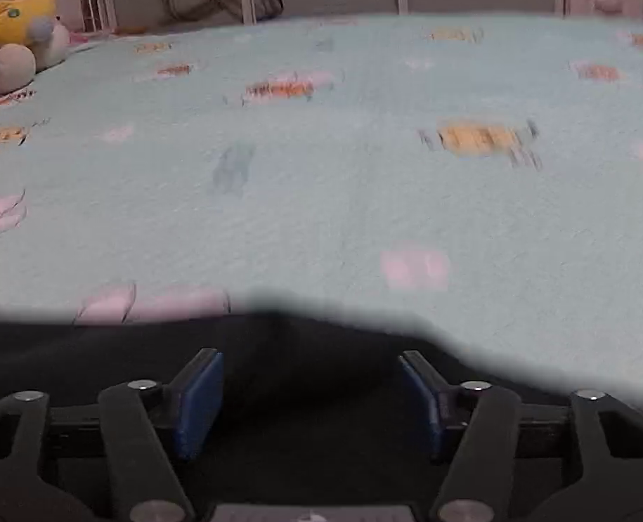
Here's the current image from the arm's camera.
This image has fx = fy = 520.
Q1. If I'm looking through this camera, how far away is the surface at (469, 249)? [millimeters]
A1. It's 424 mm away.

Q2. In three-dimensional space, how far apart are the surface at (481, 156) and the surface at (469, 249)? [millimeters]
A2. Best guess: 182 mm.

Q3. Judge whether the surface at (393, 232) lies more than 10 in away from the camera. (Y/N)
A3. Y

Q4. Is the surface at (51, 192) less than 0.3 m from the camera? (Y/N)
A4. N

